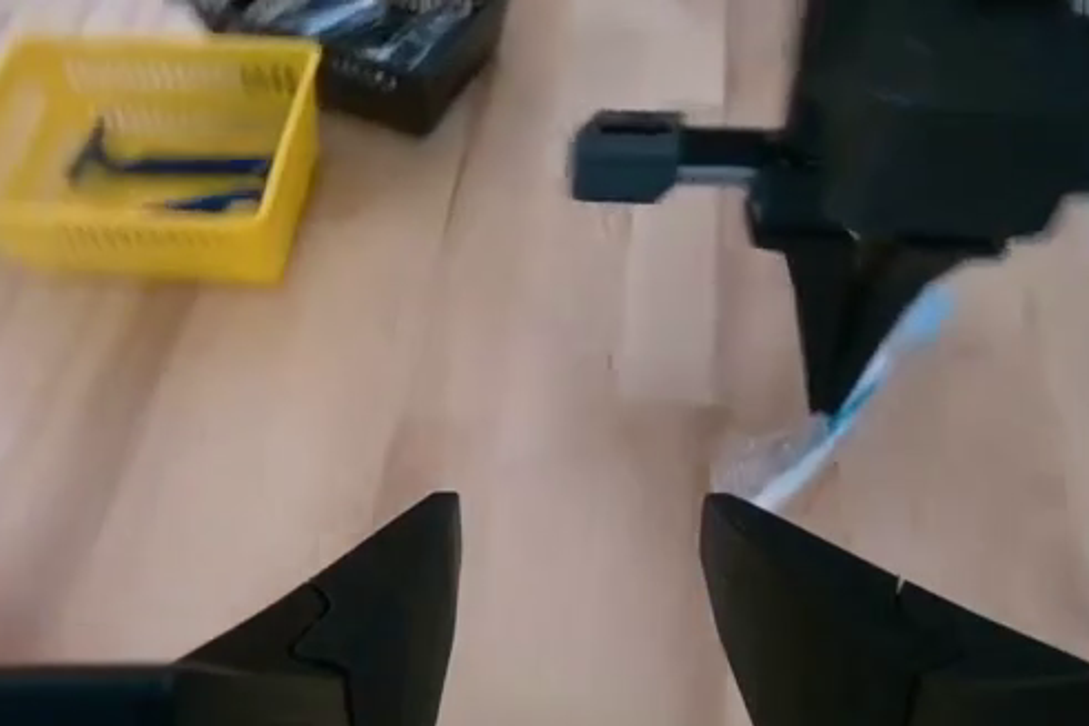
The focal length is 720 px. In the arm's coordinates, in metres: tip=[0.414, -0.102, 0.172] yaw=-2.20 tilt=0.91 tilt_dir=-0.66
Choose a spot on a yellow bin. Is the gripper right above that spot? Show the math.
Yellow bin: at (200, 98)
Spot straight below the gripper: (537, 715)
Error right in the image ≈ -0.169 m
Error up in the image ≈ 0.283 m
Image right, in the arm's axes = (cos(yaw), sin(yaw)) = (cos(-2.20), sin(-2.20)) = (-0.589, -0.808)
Image up, in the arm's axes = (-sin(yaw), cos(yaw)) = (0.808, -0.589)
Move = error right × image right + error up × image up = -0.169 × (-0.589, -0.808) + 0.283 × (0.808, -0.589) = (0.328, -0.030) m
Goal = tip + move = (0.414, -0.102) + (0.328, -0.030) = (0.742, -0.132) m
Distance to move = √(0.328² + (-0.030)²) = 0.329 m
Lined up (within 0.02 m)? 0.329 ≥ 0.02, so no
